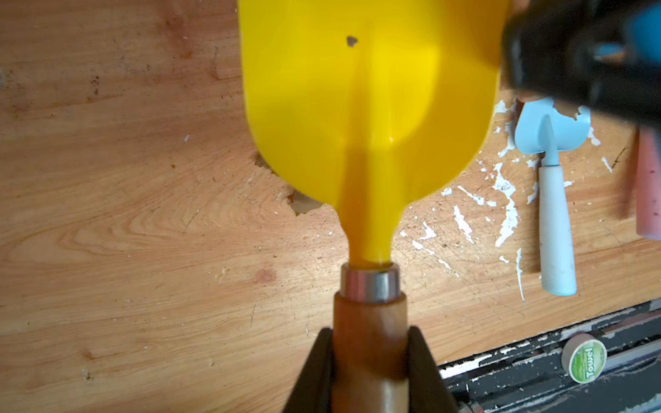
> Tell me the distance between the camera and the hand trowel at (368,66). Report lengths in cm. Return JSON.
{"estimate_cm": 8.4}
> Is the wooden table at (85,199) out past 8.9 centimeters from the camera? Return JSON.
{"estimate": true}
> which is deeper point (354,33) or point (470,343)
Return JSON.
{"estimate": "point (470,343)"}
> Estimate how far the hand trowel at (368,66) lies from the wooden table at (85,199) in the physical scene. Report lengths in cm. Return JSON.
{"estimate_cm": 21.9}
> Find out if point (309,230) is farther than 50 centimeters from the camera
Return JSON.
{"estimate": false}
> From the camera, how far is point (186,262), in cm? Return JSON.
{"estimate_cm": 22.8}
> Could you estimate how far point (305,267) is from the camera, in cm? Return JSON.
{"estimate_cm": 23.6}
